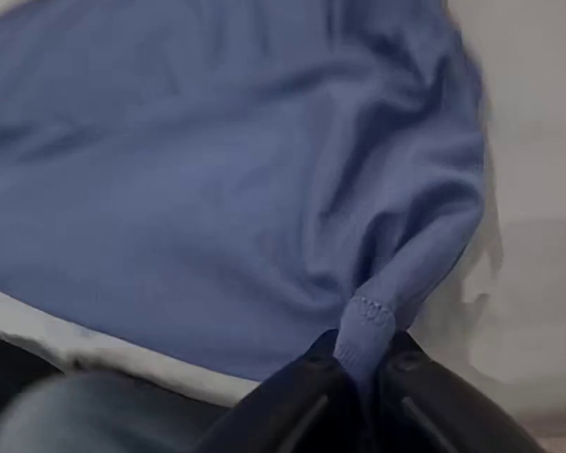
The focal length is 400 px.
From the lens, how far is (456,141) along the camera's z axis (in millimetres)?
169

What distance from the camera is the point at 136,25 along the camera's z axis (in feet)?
1.020

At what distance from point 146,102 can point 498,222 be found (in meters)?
0.246

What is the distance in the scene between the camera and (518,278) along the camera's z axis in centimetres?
16.1

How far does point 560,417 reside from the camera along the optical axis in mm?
144

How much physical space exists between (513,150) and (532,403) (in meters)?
0.123

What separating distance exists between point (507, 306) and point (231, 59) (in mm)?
211

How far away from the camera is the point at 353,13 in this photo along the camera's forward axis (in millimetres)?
203

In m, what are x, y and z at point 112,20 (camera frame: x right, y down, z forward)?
(-0.168, -0.183, 0.329)

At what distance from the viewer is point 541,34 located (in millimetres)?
182

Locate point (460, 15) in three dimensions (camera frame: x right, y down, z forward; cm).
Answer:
(10.5, -12.8, 20.5)

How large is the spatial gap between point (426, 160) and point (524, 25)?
0.390 ft

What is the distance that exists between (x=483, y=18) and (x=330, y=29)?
96mm

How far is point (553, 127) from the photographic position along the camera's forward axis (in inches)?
6.59

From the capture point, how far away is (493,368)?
0.522 ft

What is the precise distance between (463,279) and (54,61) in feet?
1.337

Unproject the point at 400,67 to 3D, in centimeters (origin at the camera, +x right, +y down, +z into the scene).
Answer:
(5.6, -7.7, 17.9)

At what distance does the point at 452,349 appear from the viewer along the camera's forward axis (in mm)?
168
